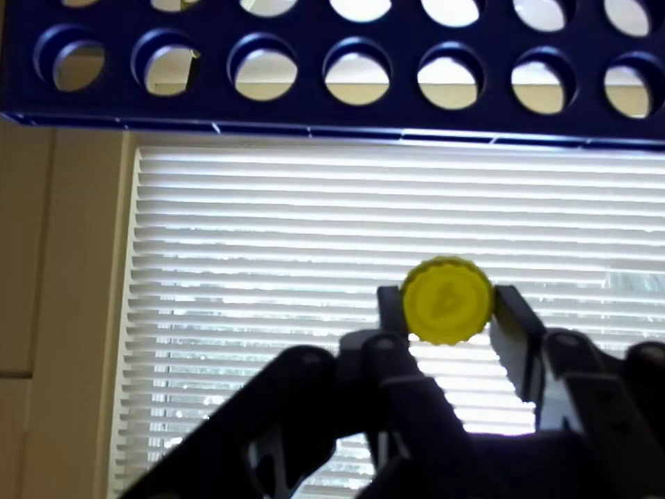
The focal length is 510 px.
How far back from the lens is pixel (204, 177)? 78.3 cm
How far back from the lens is pixel (117, 311)? 77.8 cm
How far back from the lens is pixel (526, 247)? 71.5 cm
How far back from the lens is pixel (197, 195)? 78.3 cm
How far back from the lens is pixel (7, 50)? 19.1 cm
How far back from the lens is pixel (124, 438)? 76.6 cm
Tell me if pixel (257, 171) is nearer to the camera than 40 cm. (Y/N) N
Not the pixel distance, the real one: how far is pixel (117, 311) from pixel (197, 195)? 21.0 cm
